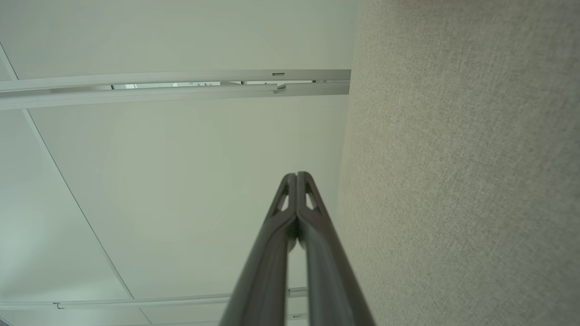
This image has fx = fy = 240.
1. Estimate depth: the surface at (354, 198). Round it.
Maybe 38 cm.
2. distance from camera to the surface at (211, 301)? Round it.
It's 117 cm away.
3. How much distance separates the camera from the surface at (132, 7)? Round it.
The camera is 59 cm from the surface at (132, 7).
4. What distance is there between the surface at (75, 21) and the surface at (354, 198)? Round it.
It's about 83 cm.
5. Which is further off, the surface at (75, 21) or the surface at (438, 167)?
The farther one is the surface at (75, 21).
